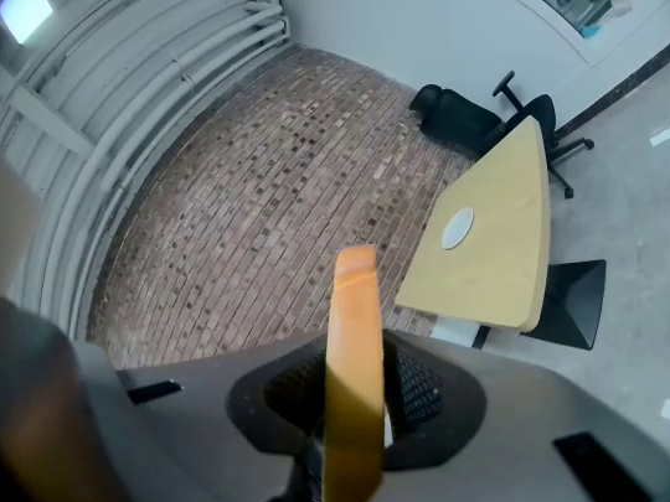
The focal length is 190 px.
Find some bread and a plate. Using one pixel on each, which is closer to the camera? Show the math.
Bread: at (355, 391), depth ≈ 7.1 cm
Plate: at (458, 227), depth ≈ 57.1 cm
Comparison: 7.1 < 57.1
Closer: bread
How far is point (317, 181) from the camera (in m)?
1.071
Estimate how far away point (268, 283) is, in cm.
93.0
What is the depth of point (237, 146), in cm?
103.9
